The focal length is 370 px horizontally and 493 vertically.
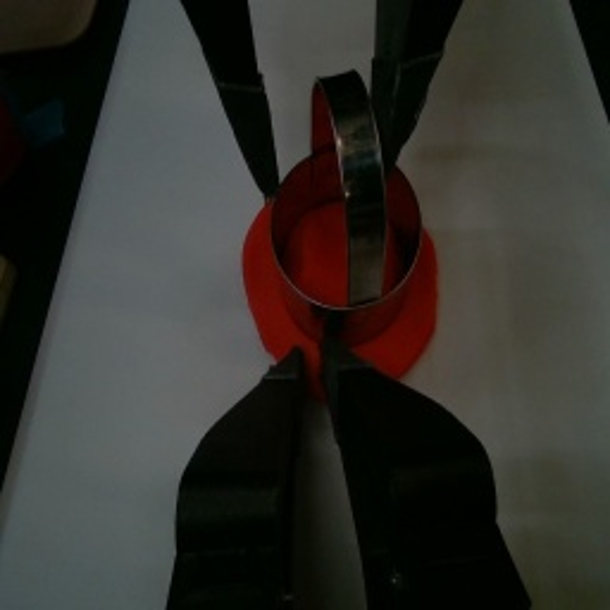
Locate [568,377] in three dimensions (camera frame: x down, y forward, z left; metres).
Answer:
(0.021, 0.148, -0.106)

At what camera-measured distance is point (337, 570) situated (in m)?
0.131

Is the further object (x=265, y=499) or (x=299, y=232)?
(x=299, y=232)

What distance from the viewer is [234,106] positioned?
11.7 cm

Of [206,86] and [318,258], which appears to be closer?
[318,258]

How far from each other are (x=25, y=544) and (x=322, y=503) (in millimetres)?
115

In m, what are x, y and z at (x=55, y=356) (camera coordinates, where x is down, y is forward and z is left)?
(0.017, 0.165, 0.111)

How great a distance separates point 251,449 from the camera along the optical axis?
0.266 feet

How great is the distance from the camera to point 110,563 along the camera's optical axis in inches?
5.41

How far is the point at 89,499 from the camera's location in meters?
0.145

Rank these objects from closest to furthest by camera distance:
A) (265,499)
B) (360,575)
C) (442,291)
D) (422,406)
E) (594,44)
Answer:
(265,499) → (422,406) → (360,575) → (442,291) → (594,44)

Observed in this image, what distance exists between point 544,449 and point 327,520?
8.5 cm

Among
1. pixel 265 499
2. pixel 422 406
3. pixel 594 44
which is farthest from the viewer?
pixel 594 44

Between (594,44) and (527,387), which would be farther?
(594,44)

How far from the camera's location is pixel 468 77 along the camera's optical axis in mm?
198

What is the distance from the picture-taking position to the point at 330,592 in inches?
5.08

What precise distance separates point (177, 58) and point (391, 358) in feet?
0.591

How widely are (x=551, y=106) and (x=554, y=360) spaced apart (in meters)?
0.105

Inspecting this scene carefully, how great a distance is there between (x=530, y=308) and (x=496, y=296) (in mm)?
14

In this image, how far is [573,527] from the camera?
0.433 ft

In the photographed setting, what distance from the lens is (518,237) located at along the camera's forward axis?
6.63 inches

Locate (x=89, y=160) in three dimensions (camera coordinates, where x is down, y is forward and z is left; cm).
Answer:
(-5.8, 19.8, 11.5)

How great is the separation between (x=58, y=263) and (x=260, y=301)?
0.351ft
